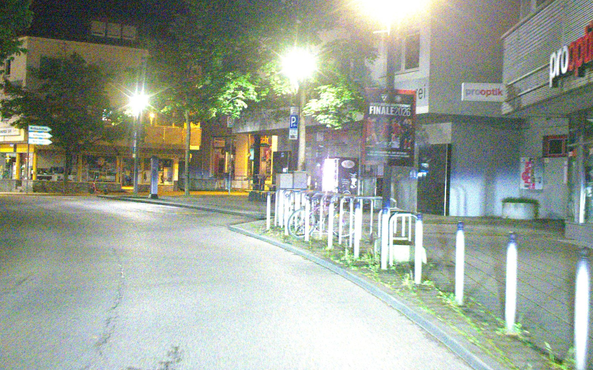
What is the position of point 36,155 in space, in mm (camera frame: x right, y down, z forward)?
(-14961, -1716, 62073)

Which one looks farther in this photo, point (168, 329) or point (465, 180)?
point (465, 180)

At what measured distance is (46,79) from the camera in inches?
2647

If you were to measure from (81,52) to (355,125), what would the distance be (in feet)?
108

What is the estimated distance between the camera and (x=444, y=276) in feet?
49.0

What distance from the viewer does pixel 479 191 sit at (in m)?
34.8

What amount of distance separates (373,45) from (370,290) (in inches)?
817

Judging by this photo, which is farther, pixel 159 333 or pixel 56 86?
pixel 56 86

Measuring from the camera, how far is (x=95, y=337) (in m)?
9.99

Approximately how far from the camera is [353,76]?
1351 inches

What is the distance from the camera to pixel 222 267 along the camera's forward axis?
17.1 m

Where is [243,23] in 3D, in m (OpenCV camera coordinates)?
(-1.65, -4.96, 33.27)

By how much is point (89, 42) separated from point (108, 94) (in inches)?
268

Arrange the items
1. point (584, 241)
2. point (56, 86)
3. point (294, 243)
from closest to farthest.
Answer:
point (294, 243)
point (584, 241)
point (56, 86)

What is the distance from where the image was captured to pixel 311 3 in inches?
1306

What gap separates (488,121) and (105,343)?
2666cm

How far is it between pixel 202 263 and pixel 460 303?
6944mm

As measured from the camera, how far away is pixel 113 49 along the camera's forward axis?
229ft

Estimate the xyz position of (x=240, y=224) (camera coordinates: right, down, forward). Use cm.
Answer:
(-151, 107, 2897)

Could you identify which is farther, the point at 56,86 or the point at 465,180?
the point at 56,86

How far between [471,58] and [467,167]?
3.45 metres

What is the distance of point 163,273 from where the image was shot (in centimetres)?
1595

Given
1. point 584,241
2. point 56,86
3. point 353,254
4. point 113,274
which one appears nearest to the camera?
point 113,274
